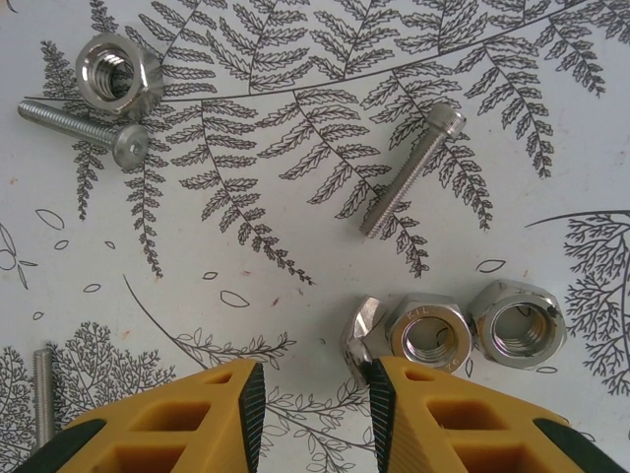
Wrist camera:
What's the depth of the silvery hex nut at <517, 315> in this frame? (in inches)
roughly 3.6in
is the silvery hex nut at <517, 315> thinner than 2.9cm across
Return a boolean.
true
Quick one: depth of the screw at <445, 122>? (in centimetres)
roughly 8.9cm
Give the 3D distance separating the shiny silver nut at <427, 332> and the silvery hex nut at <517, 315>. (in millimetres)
roughly 21mm
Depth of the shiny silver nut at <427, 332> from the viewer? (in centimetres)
roughly 9.8cm
